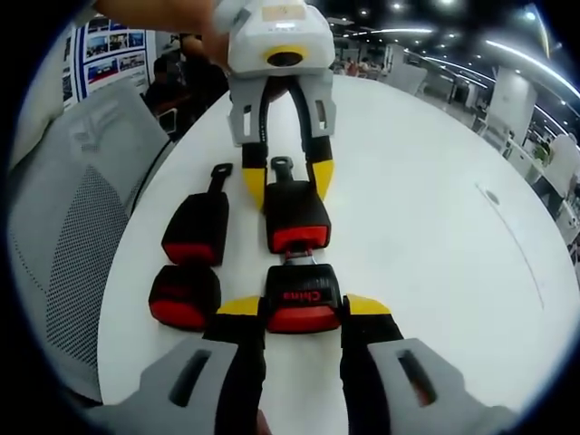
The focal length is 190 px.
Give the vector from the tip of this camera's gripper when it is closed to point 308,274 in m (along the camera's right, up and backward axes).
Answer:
(0.005, 0.025, 0.000)

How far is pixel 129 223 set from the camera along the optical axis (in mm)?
183

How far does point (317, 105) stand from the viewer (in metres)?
0.145

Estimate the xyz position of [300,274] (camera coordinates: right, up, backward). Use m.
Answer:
(0.003, -0.037, -0.126)

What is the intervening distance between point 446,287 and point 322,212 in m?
0.150

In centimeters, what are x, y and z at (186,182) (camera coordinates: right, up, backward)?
(-15.3, 5.1, -23.7)

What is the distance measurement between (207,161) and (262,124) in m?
0.166

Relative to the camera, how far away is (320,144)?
161 mm

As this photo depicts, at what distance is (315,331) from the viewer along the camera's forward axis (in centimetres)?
10.9

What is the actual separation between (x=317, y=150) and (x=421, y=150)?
10.92 inches

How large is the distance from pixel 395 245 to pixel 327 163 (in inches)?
4.17

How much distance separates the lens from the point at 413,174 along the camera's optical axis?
25.2 cm

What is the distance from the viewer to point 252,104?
0.138 meters

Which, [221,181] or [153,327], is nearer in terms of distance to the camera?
[153,327]

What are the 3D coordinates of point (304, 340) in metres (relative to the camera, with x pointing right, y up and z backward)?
(0.007, -0.086, -0.117)

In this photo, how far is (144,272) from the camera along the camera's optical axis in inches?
5.58

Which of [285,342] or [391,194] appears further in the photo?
[391,194]

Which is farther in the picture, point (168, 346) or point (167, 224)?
point (167, 224)

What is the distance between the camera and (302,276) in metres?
0.124

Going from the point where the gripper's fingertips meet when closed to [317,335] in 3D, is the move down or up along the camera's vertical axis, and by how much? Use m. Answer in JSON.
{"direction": "down", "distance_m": 0.022}

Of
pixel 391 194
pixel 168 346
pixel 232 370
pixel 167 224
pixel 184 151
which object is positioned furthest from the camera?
pixel 184 151

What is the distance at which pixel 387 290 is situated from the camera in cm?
14.4

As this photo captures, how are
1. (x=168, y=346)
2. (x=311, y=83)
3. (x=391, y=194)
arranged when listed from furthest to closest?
(x=391, y=194)
(x=311, y=83)
(x=168, y=346)

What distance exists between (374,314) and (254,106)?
0.556ft

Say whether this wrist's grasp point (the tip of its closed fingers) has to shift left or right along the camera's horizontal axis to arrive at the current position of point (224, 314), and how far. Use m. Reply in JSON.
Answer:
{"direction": "left", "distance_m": 0.040}

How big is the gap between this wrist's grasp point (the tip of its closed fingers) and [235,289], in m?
0.055

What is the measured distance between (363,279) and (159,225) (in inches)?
8.79
